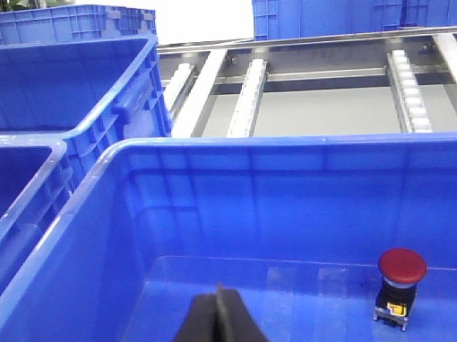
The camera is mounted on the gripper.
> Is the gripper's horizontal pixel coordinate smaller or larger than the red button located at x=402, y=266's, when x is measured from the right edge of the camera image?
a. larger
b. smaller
a
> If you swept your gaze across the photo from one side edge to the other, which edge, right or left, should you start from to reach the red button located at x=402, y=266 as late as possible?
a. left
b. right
a
